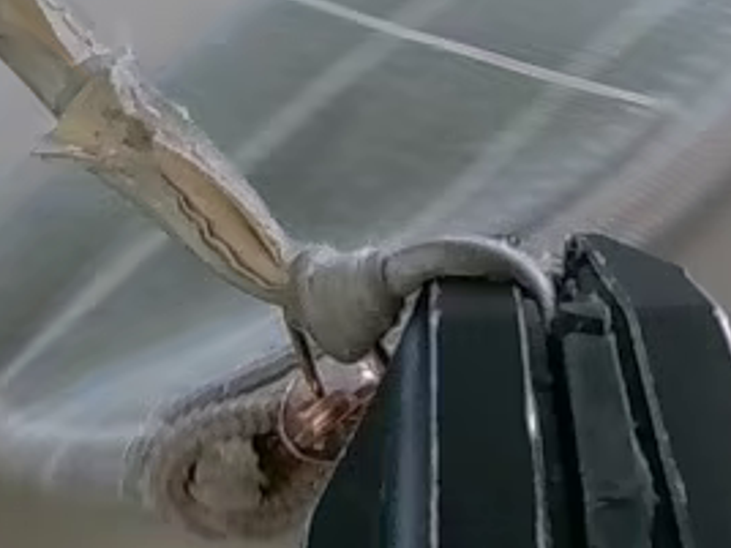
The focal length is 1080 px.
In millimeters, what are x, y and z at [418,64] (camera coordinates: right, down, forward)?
(10, -39, 195)

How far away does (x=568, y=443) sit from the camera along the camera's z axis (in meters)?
0.066

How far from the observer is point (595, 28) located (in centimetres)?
19.0

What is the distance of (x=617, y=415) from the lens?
67mm

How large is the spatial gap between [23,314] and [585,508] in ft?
0.433

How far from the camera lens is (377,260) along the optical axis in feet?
0.301

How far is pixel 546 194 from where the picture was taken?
15.9 cm

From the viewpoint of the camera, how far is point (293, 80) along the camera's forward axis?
0.201 meters

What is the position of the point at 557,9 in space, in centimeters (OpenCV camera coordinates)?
(3.6, -5.0, 19.7)

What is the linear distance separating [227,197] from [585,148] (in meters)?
0.080

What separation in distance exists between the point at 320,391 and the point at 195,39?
0.458 feet

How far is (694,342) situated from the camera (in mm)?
72

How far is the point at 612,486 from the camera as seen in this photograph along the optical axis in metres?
0.063

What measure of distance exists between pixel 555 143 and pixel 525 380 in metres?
0.105

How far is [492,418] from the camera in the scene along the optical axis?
0.221 ft

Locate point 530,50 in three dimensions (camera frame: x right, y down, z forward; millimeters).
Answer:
(30, -40, 189)
